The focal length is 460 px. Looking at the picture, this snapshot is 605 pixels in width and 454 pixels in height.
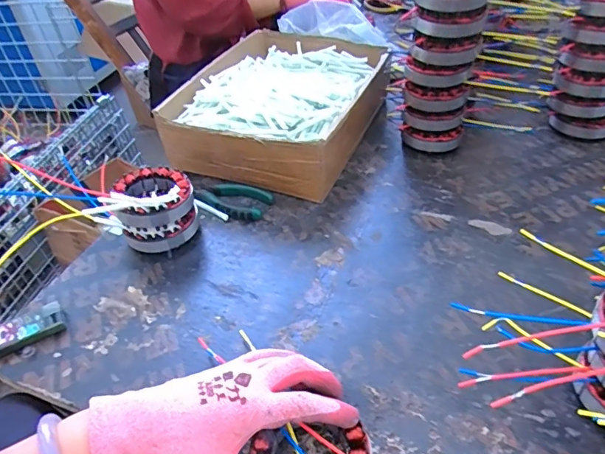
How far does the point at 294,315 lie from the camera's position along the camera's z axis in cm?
46.2

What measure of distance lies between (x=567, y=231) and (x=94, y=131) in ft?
3.740

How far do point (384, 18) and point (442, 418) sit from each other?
0.900 metres

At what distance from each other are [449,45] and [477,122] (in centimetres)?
18.2

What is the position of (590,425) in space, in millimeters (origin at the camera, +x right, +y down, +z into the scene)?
(227, 157, 366)

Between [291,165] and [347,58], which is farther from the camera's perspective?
[347,58]

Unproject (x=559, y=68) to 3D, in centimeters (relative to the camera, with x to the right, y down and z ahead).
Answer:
(35.2, -21.6, 63.5)

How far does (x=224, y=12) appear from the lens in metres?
0.872

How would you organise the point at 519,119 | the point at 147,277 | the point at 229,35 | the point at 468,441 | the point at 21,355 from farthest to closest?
1. the point at 229,35
2. the point at 519,119
3. the point at 147,277
4. the point at 21,355
5. the point at 468,441

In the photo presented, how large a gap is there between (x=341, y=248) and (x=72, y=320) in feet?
0.958

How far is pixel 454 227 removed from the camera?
0.547 meters

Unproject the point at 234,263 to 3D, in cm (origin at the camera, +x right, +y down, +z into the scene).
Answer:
(-7.6, 4.1, 51.7)

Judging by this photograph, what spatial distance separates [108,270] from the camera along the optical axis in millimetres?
521

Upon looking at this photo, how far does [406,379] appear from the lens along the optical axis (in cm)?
40.6

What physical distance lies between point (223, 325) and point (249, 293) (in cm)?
4.6

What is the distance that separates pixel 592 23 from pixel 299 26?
0.431 metres

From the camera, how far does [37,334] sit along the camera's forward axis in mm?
452

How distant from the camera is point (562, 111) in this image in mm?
653

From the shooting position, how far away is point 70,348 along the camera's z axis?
447 mm

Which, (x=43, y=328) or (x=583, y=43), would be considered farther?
(x=583, y=43)

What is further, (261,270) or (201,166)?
(201,166)

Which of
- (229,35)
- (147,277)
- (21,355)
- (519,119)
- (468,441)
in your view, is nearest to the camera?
(468,441)

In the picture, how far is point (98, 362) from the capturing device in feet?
1.425
